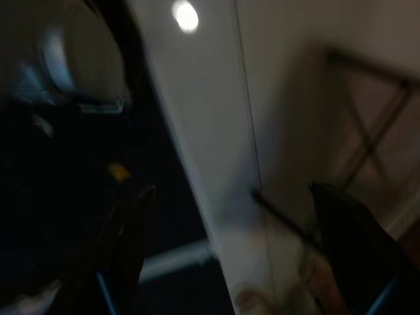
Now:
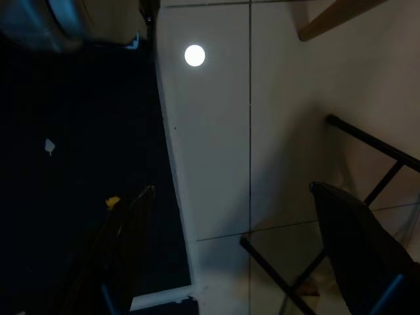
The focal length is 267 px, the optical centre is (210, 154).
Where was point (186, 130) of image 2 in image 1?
[179, 88]
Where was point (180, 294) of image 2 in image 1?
[200, 252]
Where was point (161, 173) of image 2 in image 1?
[162, 135]
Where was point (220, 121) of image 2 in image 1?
[213, 74]
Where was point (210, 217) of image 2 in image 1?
[218, 174]
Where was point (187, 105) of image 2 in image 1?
[176, 61]
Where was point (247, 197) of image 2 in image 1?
[252, 150]
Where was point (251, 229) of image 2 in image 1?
[260, 182]
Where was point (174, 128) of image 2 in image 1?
[167, 87]
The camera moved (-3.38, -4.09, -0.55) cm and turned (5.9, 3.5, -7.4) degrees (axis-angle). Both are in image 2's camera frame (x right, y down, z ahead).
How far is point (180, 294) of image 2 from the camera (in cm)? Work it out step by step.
In image 1: (200, 252)
Lens distortion: small
With the camera's turn undone = (200, 252) rotated by (-5.9, -3.5, 7.4) degrees = (168, 282)
Parallax in x = 168 - 180 = -12 px
Pixels from centre = 168 - 210 = -42 px
Depth = (focal length * move right - pixels from centre * move ahead) / parallax = (267 * (-3.38) - (-42) * (-0.55)) / (-12) = (-902.46 - 23.1) / (-12) = -925.56 / (-12) = 77.1 cm
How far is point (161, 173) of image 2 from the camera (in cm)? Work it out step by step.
In image 1: (162, 135)
Lens distortion: small
With the camera's turn undone = (162, 135) rotated by (-5.9, -3.5, 7.4) degrees = (146, 155)
Parallax in y = 155 - 173 = -18 px
Pixels from centre = 155 - 154 = 1 px
Depth = (focal length * move down - pixels from centre * move ahead) / parallax = (267 * (-4.09) - 1 * (-0.55)) / (-18) = (-1092.03 - (-0.55)) / (-18) = -1091.48 / (-18) = 60.6 cm
